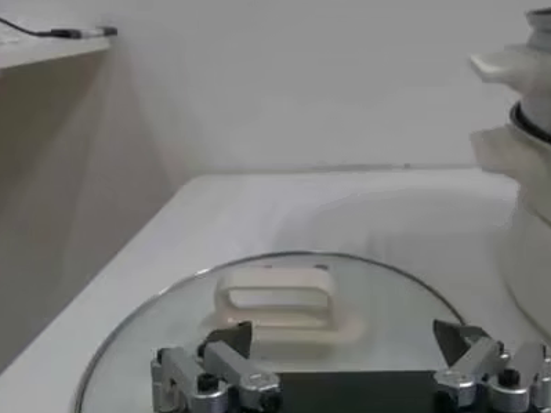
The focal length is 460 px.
### please estimate depth for pixel (24,239)
Report lengths in m. Digits only.
0.859

### please estimate depth for pixel (245,276)
Report lengths in m. Digits only.
0.311

### please estimate depth for pixel (457,205)
Report lengths in m. Digits only.
0.536

### please estimate depth for pixel (513,261)
Report lengths in m. Digits only.
0.352

### please estimate depth for pixel (528,55)
Report lengths in m. Digits only.
0.273

### please estimate depth for pixel (376,80)
Report lengths in m. Digits only.
0.629

### how far between pixel (528,55) and pixel (376,80)
Report lengths in m. Digits only.
0.365

### Measure pixel (24,239) to pixel (506,245), straight line. Report lengths in m. Digits only.
0.807

